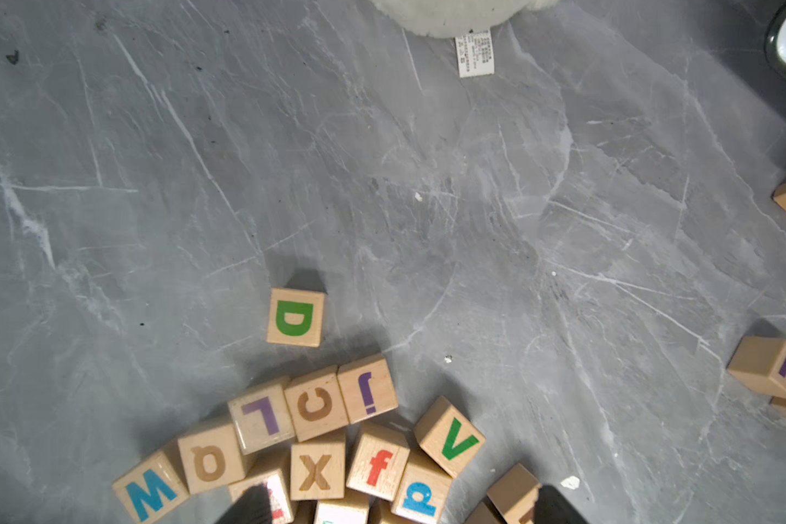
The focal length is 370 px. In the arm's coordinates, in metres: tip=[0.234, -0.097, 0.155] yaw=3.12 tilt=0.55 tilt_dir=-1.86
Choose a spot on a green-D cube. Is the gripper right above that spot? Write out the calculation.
Green-D cube: at (296, 317)
Where the gripper would land: (376, 404)
Offset right in the picture ≈ -0.045 m
Offset up in the picture ≈ 0.047 m
Picture right, in the arm's axes = (cos(yaw), sin(yaw)) = (cos(3.12), sin(3.12)) = (-1.000, 0.022)
Picture up, in the arm's axes = (-sin(yaw), cos(yaw)) = (-0.022, -1.000)
Move = offset right × picture right + offset up × picture up = -0.045 × (-1.000, 0.022) + 0.047 × (-0.022, -1.000) = (0.044, -0.048) m
Target = tip + move = (0.234, -0.097) + (0.044, -0.048) = (0.278, -0.145) m
Distance to move = √(0.044² + (-0.048)²) = 0.065 m
Lined up (within 0.02 m)? 0.065 ≥ 0.02, so no
